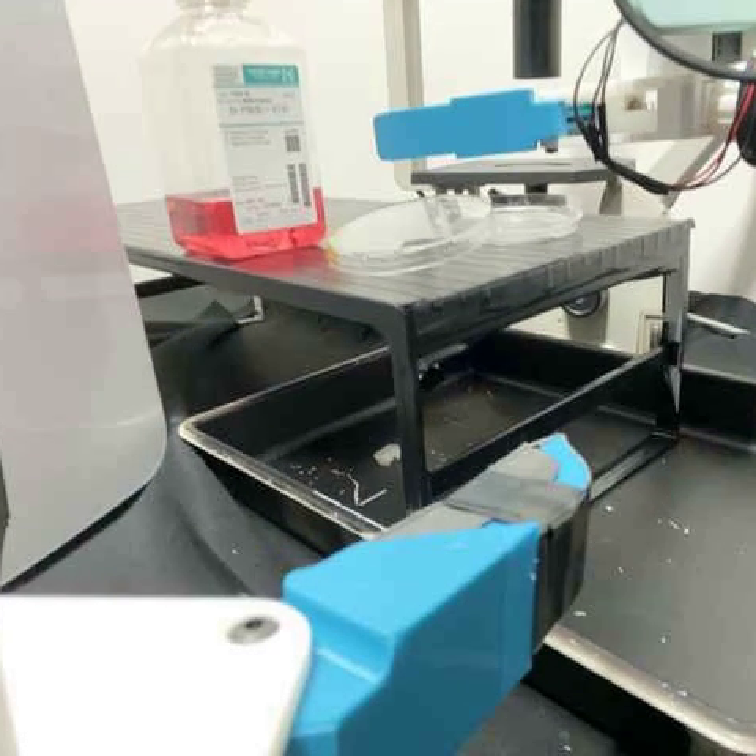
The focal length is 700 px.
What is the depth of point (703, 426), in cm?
50.7
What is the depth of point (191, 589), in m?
0.37
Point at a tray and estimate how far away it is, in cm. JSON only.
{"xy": [744, 555], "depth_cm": 38.1}
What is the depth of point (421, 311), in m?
0.29
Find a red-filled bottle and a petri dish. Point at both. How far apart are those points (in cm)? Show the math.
Red-filled bottle: at (226, 106), depth ~ 37.9 cm
Petri dish: at (449, 232), depth ~ 37.8 cm
Offset across the image ~ 13.6 cm
Depth offset = 37.9 - 37.8 = 0.1 cm
Distance = sqrt(offset across the image**2 + depth offset**2) = sqrt(13.6**2 + 0.1**2) = 13.6 cm
